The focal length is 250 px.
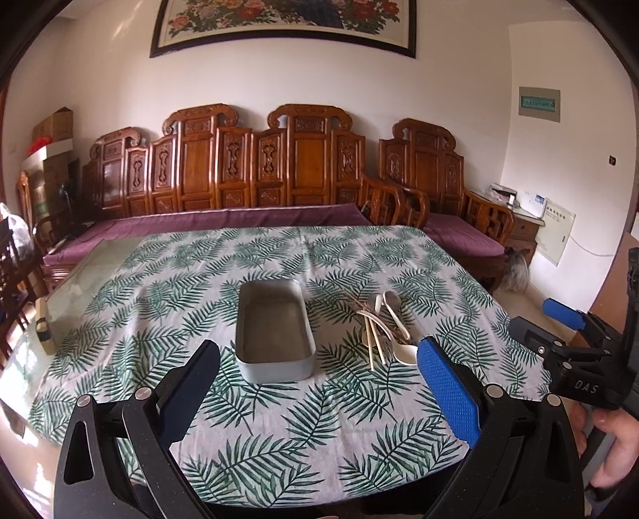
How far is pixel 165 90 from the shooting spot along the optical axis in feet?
3.413

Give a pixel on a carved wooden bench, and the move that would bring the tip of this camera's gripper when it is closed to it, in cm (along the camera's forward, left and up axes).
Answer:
[240,168], offset (121.3, 47.7, 66.3)

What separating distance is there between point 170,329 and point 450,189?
1.845 meters

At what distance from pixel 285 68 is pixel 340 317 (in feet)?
4.980

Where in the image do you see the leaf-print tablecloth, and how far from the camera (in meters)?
(280, 419), 0.299 meters

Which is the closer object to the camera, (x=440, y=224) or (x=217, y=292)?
(x=217, y=292)

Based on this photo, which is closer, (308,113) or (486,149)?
(308,113)

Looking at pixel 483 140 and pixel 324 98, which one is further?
pixel 483 140

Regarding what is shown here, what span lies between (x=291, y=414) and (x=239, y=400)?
0.268 ft

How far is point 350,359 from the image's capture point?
0.404 m

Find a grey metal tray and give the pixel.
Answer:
[274,361]

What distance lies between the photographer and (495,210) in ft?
4.050

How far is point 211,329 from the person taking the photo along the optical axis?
43.7 centimetres

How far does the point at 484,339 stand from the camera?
1.446ft

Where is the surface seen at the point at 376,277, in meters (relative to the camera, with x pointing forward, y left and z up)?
(0.629, -0.148, -0.015)

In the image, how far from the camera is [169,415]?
0.063 meters

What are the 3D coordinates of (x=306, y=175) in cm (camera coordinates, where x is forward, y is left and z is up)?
(141.8, 7.4, 58.5)

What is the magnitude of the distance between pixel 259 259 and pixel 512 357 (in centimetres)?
68.6

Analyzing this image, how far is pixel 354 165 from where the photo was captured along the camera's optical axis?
1.435m

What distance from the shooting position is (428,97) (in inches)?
50.91
